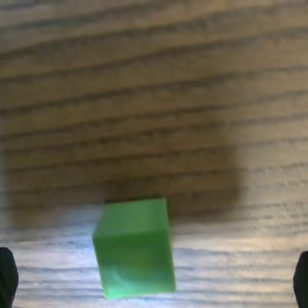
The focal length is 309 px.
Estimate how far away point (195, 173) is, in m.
0.129
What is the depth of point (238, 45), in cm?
11.6
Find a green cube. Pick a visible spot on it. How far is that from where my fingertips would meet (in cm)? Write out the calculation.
Where the fingertips would meet: pixel (154, 266), depth ≈ 9.9 cm
Green cube: pixel (134, 248), depth ≈ 10.4 cm
Forward = object depth - fingertip depth = 10.4 - 9.9 = 0.5 cm
Right of the fingertips ≈ -0.7 cm
Down from the fingertips ≈ -0.5 cm
Total distance = √(forward² + right² + down²) = √(0.5² + (-0.7)² + (-0.5)²) = 1.0 cm
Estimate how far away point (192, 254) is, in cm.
13.8
